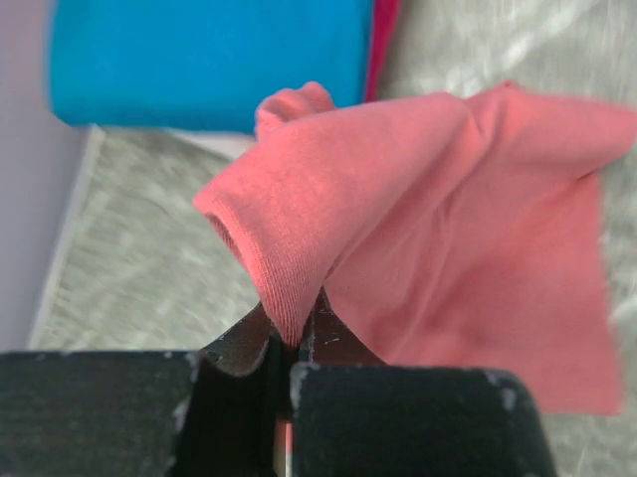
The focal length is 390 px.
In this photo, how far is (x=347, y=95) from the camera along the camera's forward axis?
23.2 cm

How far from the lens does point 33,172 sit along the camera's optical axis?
38.2 cm

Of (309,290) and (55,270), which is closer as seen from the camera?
(309,290)

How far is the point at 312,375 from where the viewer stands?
0.033 metres

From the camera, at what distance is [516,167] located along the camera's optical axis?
0.770 feet

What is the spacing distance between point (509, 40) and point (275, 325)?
0.973 feet

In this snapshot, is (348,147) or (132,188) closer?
(348,147)

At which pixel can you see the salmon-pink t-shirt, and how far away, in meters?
[448,219], 0.234 meters

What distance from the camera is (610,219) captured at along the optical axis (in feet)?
0.855

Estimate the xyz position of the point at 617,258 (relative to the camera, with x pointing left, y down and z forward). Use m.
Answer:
(-0.201, 0.012, 0.258)

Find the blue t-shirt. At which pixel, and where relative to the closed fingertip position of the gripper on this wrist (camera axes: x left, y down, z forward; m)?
(209, 60), offset (0.062, -0.132, 0.094)

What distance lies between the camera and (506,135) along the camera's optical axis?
222 millimetres

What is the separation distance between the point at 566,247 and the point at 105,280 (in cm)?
39.0

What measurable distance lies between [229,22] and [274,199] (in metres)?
0.196

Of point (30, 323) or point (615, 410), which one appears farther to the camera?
point (30, 323)

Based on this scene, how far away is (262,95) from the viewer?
0.235 m

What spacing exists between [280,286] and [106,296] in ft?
1.123

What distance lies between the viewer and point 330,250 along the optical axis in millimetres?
104

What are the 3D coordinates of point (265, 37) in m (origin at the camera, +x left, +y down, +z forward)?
(0.031, -0.123, 0.234)
